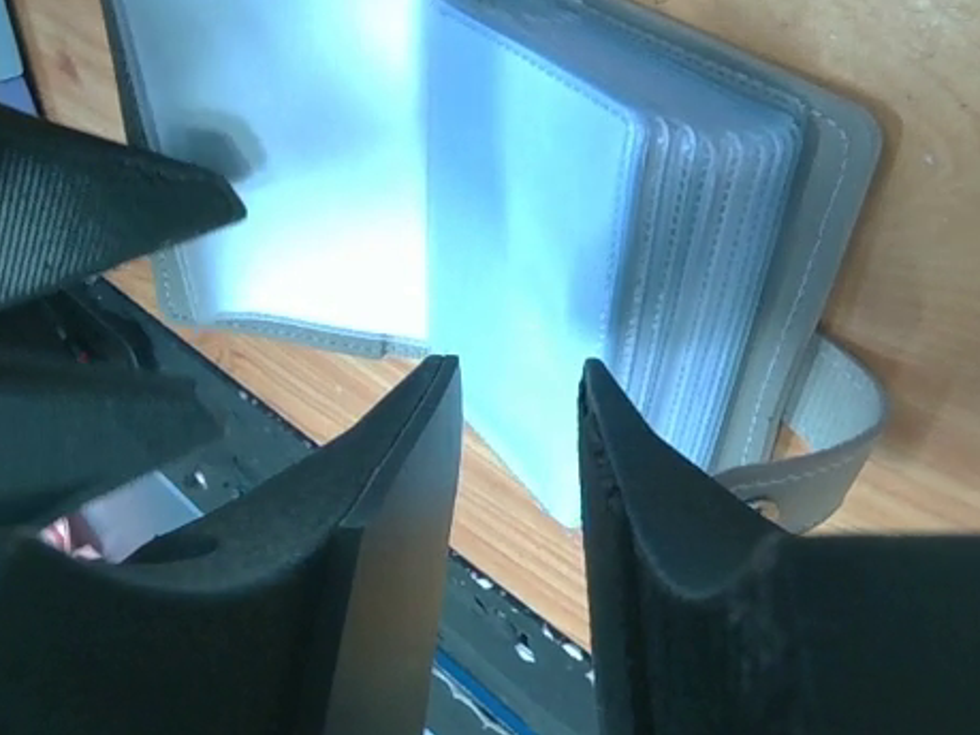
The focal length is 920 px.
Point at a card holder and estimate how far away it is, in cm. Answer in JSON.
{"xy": [453, 116], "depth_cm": 17.3}
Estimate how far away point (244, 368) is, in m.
0.361
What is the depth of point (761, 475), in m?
0.139
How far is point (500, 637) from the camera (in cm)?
29.7
